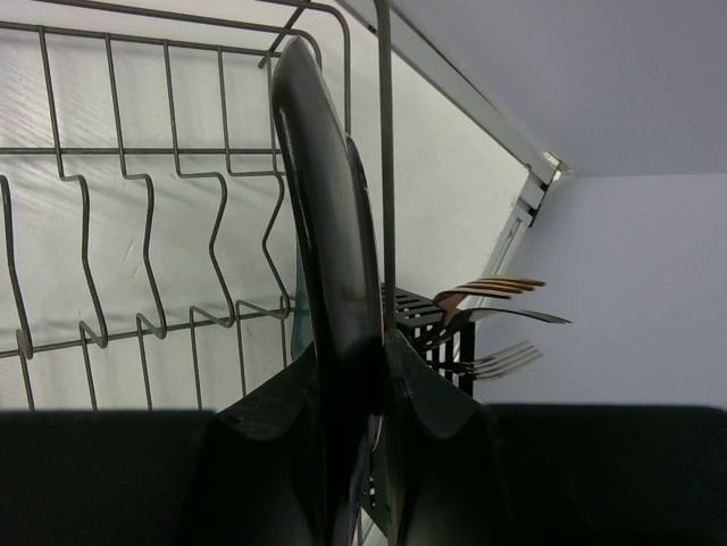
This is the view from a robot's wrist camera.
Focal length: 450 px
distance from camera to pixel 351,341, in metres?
The depth is 0.104 metres.
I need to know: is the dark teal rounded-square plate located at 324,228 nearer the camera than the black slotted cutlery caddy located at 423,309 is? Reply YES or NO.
YES
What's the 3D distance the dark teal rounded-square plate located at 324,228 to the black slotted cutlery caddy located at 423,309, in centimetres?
I get 18.4 centimetres.
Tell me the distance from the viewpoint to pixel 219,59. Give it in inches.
It's about 11.3 inches away.
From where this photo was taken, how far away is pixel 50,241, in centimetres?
I'd say 26.4 centimetres.
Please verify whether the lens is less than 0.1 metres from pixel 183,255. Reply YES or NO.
NO
